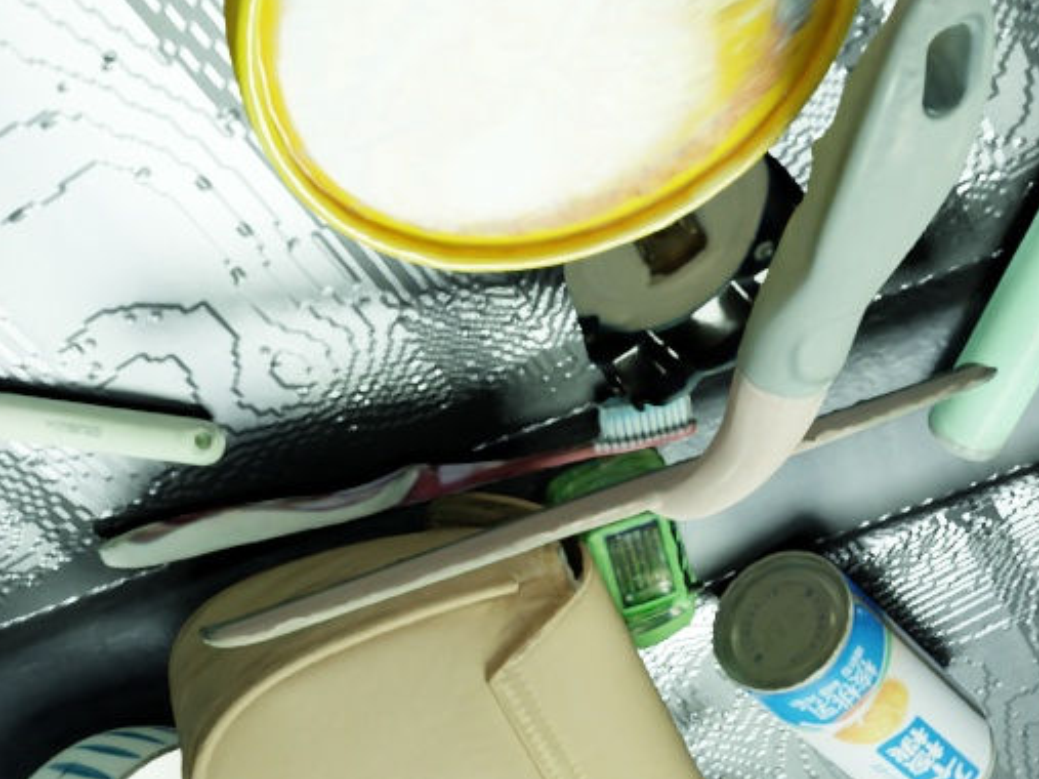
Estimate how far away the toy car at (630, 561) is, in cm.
61.2
